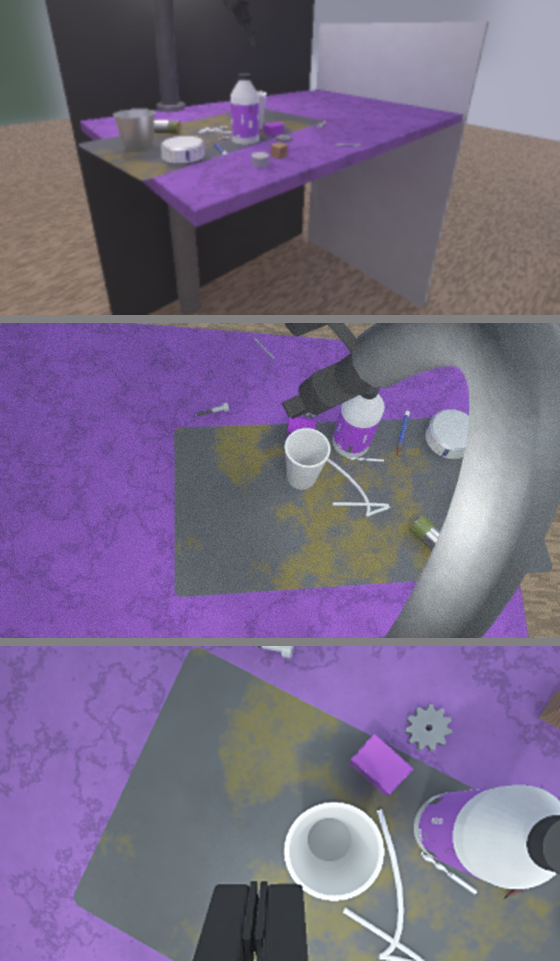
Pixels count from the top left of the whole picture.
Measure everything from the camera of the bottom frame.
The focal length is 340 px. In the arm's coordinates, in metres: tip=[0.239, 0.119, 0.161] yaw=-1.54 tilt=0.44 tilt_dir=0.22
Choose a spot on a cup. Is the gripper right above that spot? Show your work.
Cup: at (334, 850)
Spot straight below the gripper: (289, 850)
Error right in the image ≈ 0.037 m
Error up in the image ≈ -0.012 m
Image right, in the arm's axes = (cos(yaw), sin(yaw)) = (cos(-1.54), sin(-1.54)) = (0.031, -1.000)
Image up, in the arm's axes = (-sin(yaw), cos(yaw)) = (1.000, 0.031)
Move = error right × image right + error up × image up = 0.037 × (0.031, -1.000) + (-0.012) × (1.000, 0.031) = (-0.011, -0.037) m
Target = tip + move = (0.239, 0.119) + (-0.011, -0.037) = (0.228, 0.082) m
Distance to move = √((-0.011)² + (-0.037)²) = 0.039 m
Lined up (within 0.02 m)? 0.039 ≥ 0.02, so no
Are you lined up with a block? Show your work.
Block: at (380, 764)
Spot straight below the gripper: (289, 850)
Error right in the image ≈ 0.075 m
Error up in the image ≈ 0.067 m
Image right, in the arm's axes = (cos(yaw), sin(yaw)) = (cos(-1.54), sin(-1.54)) = (0.031, -1.000)
Image up, in the arm's axes = (-sin(yaw), cos(yaw)) = (1.000, 0.031)
Move = error right × image right + error up × image up = 0.075 × (0.031, -1.000) + 0.067 × (1.000, 0.031) = (0.069, -0.073) m
Target = tip + move = (0.239, 0.119) + (0.069, -0.073) = (0.308, 0.046) m
Distance to move = √(0.069² + (-0.073)²) = 0.100 m
Lined up (within 0.02 m)? 0.100 ≥ 0.02, so no
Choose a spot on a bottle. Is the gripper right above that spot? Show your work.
Bottle: at (510, 836)
Spot straight below the gripper: (289, 850)
Error right in the image ≈ 0.126 m
Error up in the image ≈ 0.013 m
Image right, in the arm's axes = (cos(yaw), sin(yaw)) = (cos(-1.54), sin(-1.54)) = (0.031, -1.000)
Image up, in the arm's axes = (-sin(yaw), cos(yaw)) = (1.000, 0.031)
Move = error right × image right + error up × image up = 0.126 × (0.031, -1.000) + 0.013 × (1.000, 0.031) = (0.017, -0.126) m
Target = tip + move = (0.239, 0.119) + (0.017, -0.126) = (0.256, -0.007) m
Distance to move = √(0.017² + (-0.126)²) = 0.127 m
Lined up (within 0.02 m)? 0.127 ≥ 0.02, so no
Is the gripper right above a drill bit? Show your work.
Drill bit: at (449, 874)
Spot straight below the gripper: (289, 850)
Error right in the image ≈ 0.144 m
Error up in the image ≈ -0.034 m
Image right, in the arm's axes = (cos(yaw), sin(yaw)) = (cos(-1.54), sin(-1.54)) = (0.031, -1.000)
Image up, in the arm's axes = (-sin(yaw), cos(yaw)) = (1.000, 0.031)
Move = error right × image right + error up × image up = 0.144 × (0.031, -1.000) + (-0.034) × (1.000, 0.031) = (-0.030, -0.145) m
Target = tip + move = (0.239, 0.119) + (-0.030, -0.145) = (0.209, -0.026) m
Distance to move = √((-0.030)² + (-0.145)²) = 0.148 m
Lined up (within 0.02 m)? 0.148 ≥ 0.02, so no
